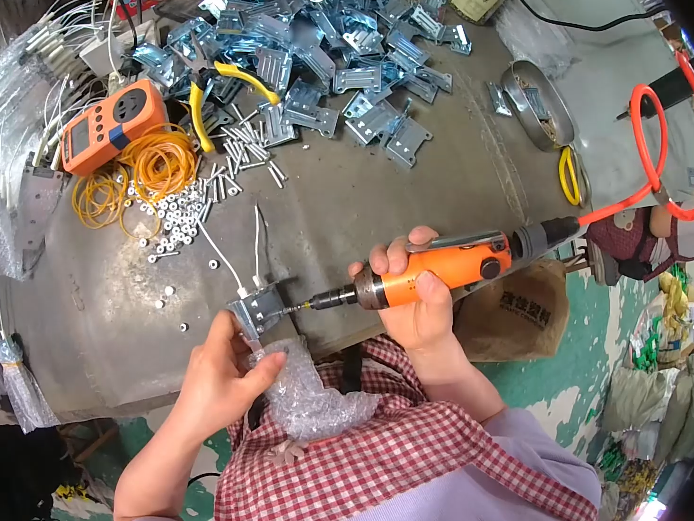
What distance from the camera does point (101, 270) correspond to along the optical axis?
0.798 ft

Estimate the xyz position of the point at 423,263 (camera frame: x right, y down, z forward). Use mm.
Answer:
(63, 3, 234)

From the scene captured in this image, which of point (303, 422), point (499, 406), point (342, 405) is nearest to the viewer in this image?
point (303, 422)

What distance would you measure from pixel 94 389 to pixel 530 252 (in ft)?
1.64

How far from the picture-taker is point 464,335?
3.444 feet

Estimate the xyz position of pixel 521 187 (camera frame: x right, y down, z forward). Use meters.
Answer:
(0.260, -0.104, 0.361)

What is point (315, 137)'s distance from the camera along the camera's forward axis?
30.3 cm

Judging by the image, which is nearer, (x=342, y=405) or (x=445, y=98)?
(x=342, y=405)

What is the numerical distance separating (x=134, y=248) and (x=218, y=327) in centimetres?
15.0

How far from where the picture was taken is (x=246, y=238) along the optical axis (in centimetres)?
28.3

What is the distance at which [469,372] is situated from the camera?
11.80 inches

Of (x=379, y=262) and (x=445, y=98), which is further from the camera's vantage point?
(x=445, y=98)

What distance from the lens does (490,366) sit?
1197 mm

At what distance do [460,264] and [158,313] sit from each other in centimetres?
30.1

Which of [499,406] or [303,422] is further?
[499,406]

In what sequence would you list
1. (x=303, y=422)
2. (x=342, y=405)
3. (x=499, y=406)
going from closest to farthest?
1. (x=303, y=422)
2. (x=342, y=405)
3. (x=499, y=406)

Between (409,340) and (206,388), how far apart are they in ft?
0.63

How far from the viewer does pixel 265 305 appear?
0.25 meters

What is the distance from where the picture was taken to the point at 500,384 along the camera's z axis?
1.21m

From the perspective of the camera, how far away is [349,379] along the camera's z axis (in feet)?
1.08

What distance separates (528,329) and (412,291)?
97.8cm

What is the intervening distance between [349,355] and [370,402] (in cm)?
9.3

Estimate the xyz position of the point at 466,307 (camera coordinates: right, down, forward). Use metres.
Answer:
(0.502, 0.190, 1.124)
